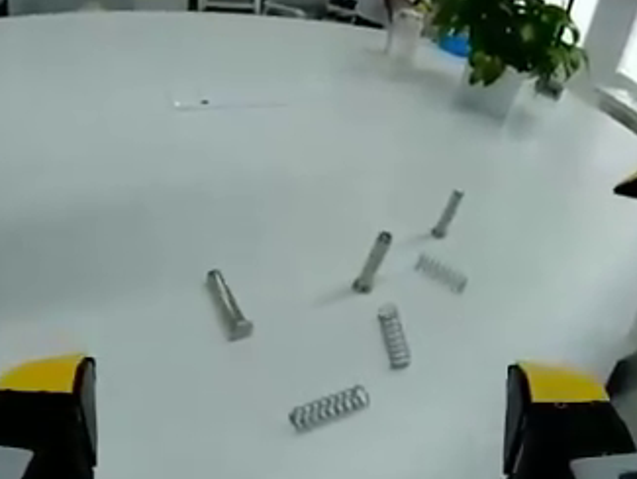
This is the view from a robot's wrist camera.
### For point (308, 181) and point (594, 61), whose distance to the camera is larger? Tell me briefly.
Point (594, 61), I'd say.

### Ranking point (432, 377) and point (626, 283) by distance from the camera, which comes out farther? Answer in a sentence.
Point (626, 283) sits farther back.

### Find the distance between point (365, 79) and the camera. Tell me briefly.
Roughly 82.1 centimetres from the viewpoint.

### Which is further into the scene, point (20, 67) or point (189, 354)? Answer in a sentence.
Point (20, 67), it's more distant.

